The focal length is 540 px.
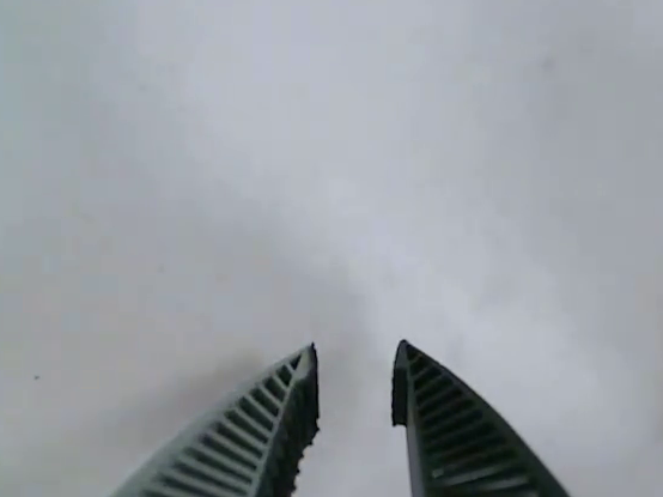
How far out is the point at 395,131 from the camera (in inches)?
5.99

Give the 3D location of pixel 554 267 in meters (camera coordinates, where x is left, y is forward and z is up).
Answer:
(-0.062, 0.149, -0.005)

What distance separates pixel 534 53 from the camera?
15.7cm

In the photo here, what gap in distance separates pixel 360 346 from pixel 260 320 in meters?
0.028

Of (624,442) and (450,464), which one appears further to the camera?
(624,442)

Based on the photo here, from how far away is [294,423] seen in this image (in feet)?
0.342

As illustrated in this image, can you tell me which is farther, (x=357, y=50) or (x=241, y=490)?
(x=357, y=50)

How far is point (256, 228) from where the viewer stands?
14.7cm

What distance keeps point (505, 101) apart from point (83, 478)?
0.151 meters

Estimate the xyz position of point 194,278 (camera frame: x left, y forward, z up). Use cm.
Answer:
(3.6, 14.4, -0.8)

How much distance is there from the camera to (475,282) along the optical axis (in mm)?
148

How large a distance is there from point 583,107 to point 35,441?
17.3 cm

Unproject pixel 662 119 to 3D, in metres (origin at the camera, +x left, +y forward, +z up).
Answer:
(-0.097, 0.157, 0.038)

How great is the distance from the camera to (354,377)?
0.469 feet

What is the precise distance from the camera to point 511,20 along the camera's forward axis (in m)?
0.158

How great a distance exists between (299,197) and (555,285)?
7.5 centimetres

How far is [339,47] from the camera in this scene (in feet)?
0.507

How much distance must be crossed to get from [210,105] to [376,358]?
0.082 metres

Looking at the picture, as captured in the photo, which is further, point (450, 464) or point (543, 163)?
point (543, 163)

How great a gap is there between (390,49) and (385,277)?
6.5 centimetres

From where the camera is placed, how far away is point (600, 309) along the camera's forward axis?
149 mm
